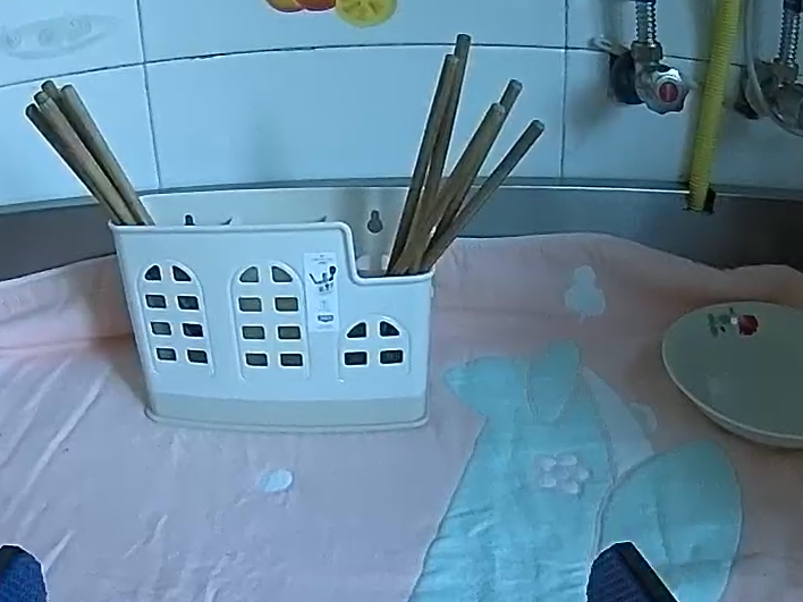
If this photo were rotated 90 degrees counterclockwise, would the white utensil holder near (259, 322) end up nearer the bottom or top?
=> bottom
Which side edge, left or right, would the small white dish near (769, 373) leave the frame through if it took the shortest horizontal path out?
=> right
